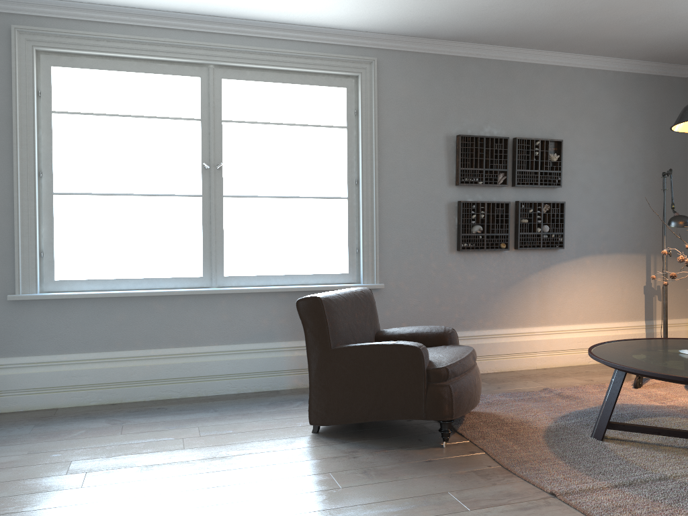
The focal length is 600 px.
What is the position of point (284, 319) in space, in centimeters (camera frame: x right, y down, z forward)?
(-45, 50, 453)

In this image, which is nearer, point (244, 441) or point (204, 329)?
point (244, 441)

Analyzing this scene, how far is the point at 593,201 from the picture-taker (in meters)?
5.37

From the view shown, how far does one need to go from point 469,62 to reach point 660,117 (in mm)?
2028

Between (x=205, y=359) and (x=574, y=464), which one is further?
(x=205, y=359)

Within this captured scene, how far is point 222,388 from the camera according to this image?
4.35 metres

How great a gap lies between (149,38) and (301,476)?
3.14 metres

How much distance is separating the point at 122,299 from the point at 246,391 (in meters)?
1.11

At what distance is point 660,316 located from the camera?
5601mm

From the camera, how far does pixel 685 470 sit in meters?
2.73

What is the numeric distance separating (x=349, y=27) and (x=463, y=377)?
2.78 meters

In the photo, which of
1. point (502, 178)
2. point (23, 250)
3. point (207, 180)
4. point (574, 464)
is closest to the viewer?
point (574, 464)

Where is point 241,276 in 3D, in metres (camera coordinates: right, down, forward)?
(-0.77, 0.17, 4.47)

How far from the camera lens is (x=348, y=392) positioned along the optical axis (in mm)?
3285

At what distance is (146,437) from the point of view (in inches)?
133

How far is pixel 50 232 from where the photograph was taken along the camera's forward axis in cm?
408

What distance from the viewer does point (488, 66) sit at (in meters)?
5.04

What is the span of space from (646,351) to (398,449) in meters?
1.43

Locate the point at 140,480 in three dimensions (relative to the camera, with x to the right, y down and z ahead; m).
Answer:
(-0.94, 1.04, 2.75)

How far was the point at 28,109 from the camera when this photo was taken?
157 inches

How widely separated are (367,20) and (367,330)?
2289mm

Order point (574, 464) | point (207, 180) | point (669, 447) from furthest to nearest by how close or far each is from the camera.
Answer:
point (207, 180) → point (669, 447) → point (574, 464)
